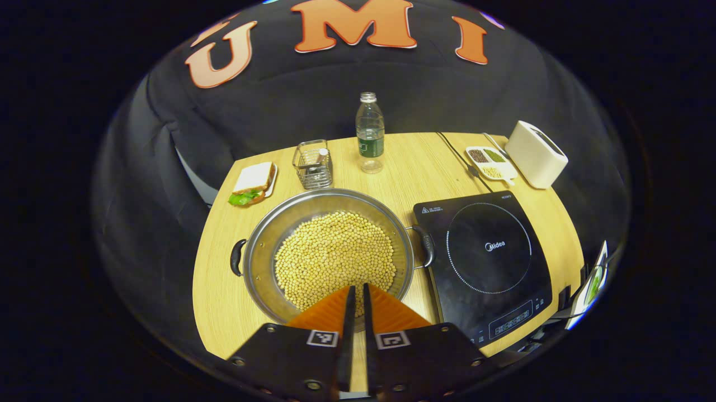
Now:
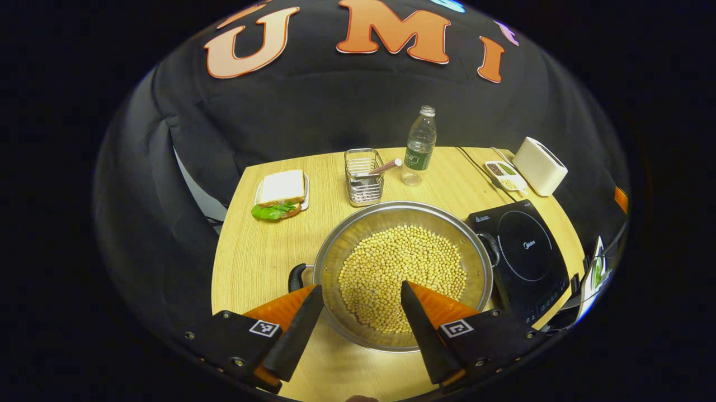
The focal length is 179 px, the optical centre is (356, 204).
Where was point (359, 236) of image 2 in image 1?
[298, 220]
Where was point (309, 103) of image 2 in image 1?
[282, 100]
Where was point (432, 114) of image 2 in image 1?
[372, 100]
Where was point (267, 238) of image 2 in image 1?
[238, 221]
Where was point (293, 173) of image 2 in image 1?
[264, 165]
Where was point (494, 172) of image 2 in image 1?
[476, 159]
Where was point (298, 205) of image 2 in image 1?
[262, 193]
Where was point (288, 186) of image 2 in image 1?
[256, 177]
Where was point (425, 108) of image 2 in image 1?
[365, 94]
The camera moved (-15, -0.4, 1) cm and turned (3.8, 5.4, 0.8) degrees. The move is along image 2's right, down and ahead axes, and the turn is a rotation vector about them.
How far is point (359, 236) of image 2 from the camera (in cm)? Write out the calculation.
Match in image 1: (298, 220)
Lens distortion: small
Without the rotation = (298, 220) rotated by (-3.8, -5.4, -0.8) degrees = (278, 234)
Parallax in x = 278 - 359 = -81 px
Pixels from centre = 278 - 356 = -78 px
Depth = (focal length * move right - pixels from centre * move ahead) / parallax = (179 * (-15) - (-78) * 1) / (-81) = (-2685 - (-78)) / (-81) = -2607 / (-81) = 32.2 cm
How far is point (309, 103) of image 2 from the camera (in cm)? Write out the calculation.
Match in image 1: (282, 100)
Lens distortion: too large to triangulate
Estimated depth ≈ 45.1 cm
